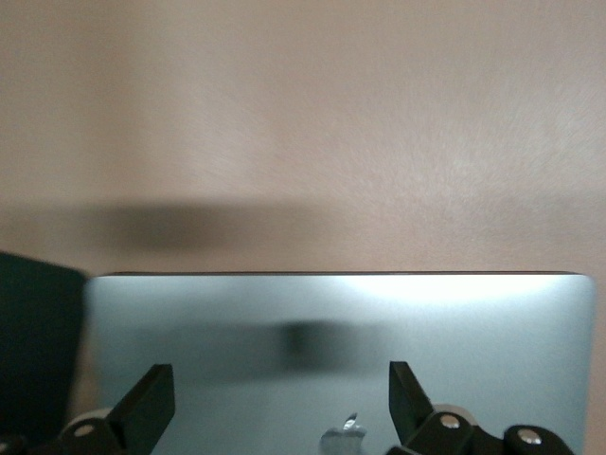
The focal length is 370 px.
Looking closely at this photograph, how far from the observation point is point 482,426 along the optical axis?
0.229 meters

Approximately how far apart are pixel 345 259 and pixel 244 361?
0.288ft

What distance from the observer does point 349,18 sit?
8.25 inches

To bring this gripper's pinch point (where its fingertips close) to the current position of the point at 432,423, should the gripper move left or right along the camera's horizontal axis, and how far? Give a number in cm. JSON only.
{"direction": "right", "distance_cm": 4.6}

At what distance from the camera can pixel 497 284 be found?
0.725 feet

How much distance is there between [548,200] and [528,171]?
0.022m

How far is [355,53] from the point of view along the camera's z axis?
0.212 m

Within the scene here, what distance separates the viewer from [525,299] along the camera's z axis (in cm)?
22.1

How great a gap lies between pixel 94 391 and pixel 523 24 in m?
0.344

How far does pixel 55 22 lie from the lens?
21.0 cm

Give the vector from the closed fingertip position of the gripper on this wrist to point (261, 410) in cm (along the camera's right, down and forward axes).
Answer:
(-1.7, 5.0, 6.4)

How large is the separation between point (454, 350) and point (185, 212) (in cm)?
18.5

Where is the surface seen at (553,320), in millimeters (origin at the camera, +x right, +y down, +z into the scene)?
(151, 55, 222)

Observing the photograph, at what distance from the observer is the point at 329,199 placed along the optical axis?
8.70 inches

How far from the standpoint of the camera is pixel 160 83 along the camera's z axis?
0.702ft

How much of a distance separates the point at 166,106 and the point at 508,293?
0.234 metres

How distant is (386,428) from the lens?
0.752 ft

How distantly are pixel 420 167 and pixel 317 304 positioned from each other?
10.3 centimetres

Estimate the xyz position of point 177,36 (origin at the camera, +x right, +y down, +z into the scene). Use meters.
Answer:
(-0.074, -0.113, 0.211)

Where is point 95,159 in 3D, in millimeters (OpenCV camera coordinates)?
(-127, -43, 219)

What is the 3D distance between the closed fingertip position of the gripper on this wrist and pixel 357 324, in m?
0.072

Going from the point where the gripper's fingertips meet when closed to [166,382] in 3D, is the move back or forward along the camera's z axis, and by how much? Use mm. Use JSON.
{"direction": "back", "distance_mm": 21}

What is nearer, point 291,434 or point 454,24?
point 454,24
